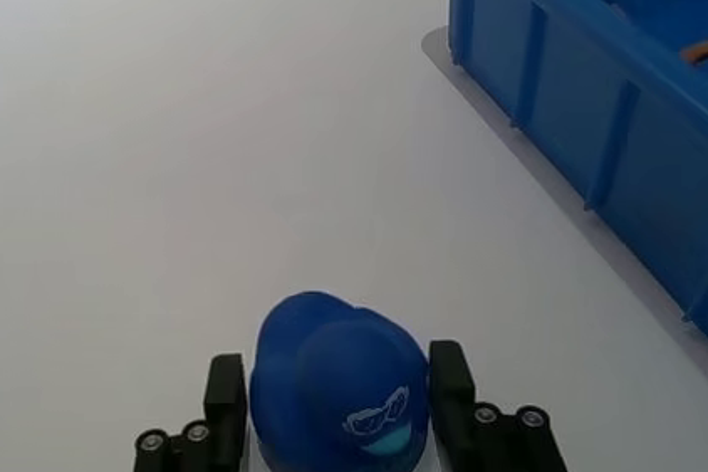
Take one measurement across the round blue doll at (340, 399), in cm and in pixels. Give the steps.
Real size ~ 4.4 cm
Opposite edges: (250, 382), (428, 416)
Apparent size = sqrt((428 - 250)**2 + (416 - 382)**2) = 181 px
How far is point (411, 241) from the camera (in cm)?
21.8
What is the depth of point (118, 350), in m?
0.195
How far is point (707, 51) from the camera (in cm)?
23.5
